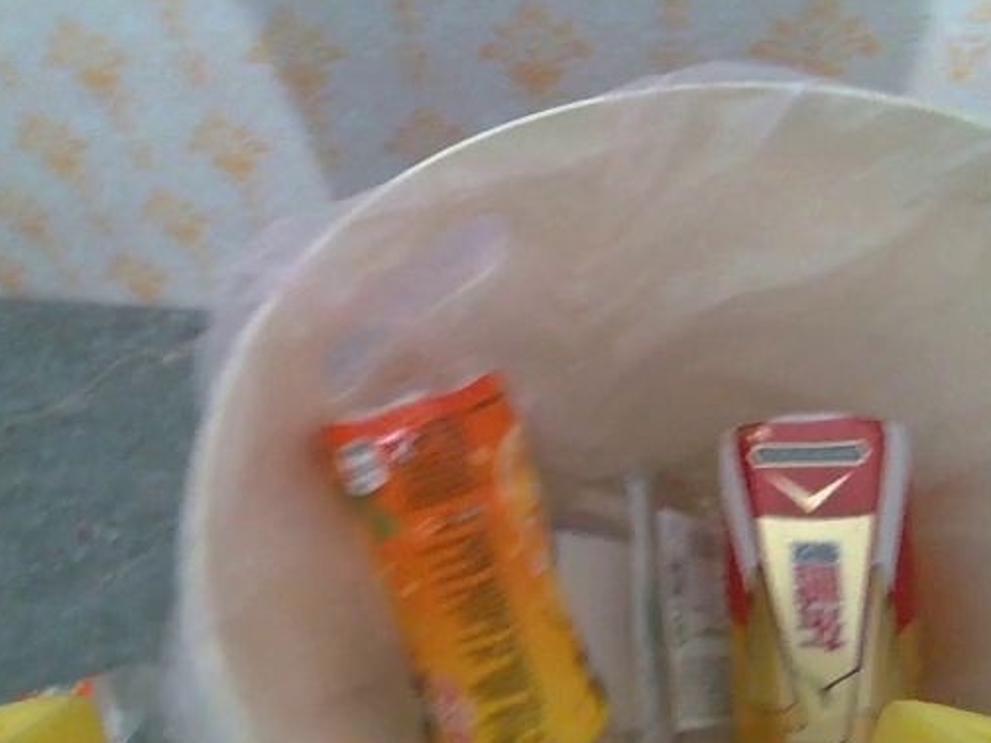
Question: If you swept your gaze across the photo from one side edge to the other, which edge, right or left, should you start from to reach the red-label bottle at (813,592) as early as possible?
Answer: right

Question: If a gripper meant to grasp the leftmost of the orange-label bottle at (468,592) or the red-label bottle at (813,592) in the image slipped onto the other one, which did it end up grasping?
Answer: the red-label bottle

